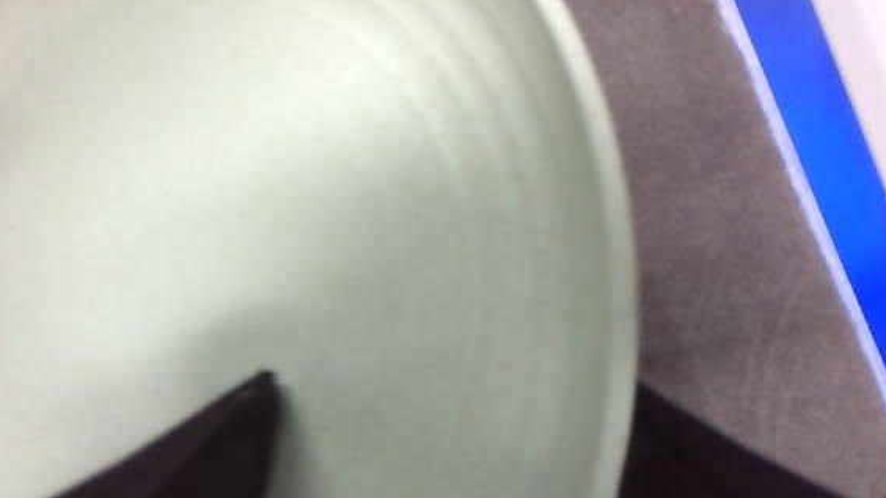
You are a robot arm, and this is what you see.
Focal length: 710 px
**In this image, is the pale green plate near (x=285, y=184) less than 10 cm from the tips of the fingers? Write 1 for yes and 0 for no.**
1

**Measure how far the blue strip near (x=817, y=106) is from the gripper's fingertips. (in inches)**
8.8 in

